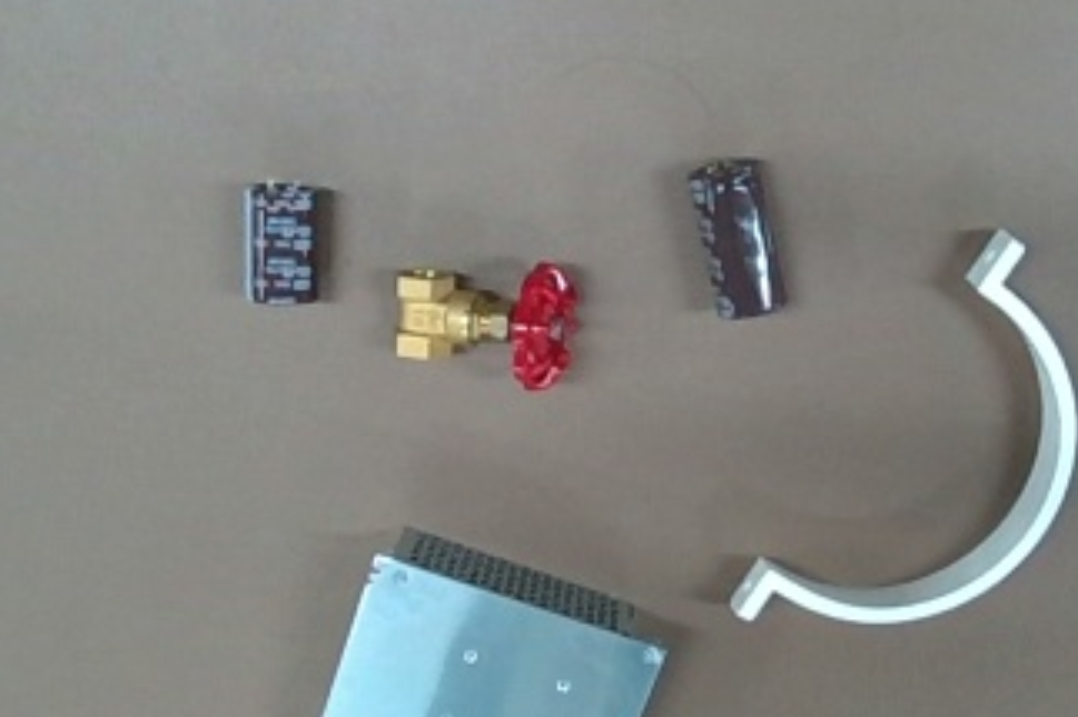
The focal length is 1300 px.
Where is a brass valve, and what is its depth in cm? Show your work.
Location: (448, 318)
Opposite edges: (398, 315), (508, 315)
Apparent size = 508 - 398 = 110 px
Actual size ≈ 4.5 cm
Distance from the camera = focal length * actual size / apparent size = 1300 * 4.5 / 110 = 53.2 cm
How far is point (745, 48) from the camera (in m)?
0.527
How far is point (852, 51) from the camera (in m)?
0.528
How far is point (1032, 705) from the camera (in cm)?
60.4
